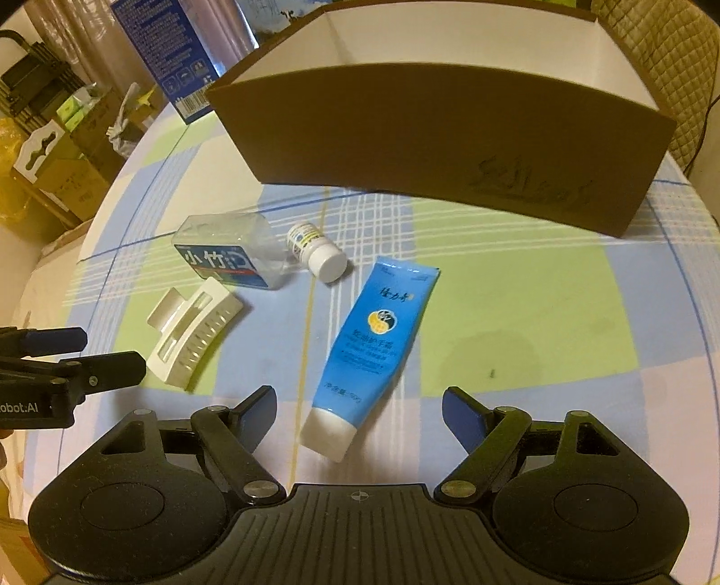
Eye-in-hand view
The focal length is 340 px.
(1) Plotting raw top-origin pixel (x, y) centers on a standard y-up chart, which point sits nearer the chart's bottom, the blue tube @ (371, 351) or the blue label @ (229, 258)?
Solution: the blue label
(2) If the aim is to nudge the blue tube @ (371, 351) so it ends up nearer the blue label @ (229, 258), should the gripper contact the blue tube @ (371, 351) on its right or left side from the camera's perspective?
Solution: right
